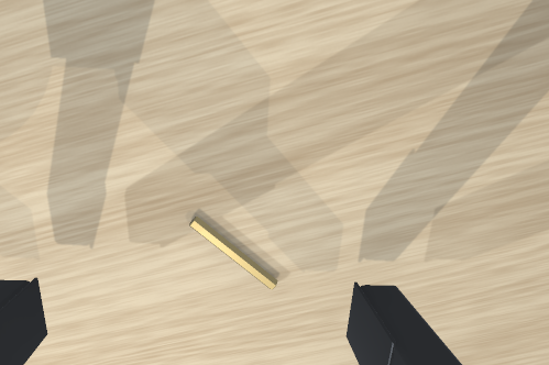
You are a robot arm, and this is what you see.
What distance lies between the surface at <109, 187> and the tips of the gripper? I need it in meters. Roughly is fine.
0.05 m

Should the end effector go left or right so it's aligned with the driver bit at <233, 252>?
right

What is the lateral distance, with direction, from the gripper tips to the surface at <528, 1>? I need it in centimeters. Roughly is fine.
right by 10 cm

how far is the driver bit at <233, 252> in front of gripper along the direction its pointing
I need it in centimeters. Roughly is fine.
2 cm

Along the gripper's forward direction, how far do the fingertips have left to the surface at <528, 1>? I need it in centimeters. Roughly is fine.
2 cm

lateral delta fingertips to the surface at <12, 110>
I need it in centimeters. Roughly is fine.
left by 6 cm

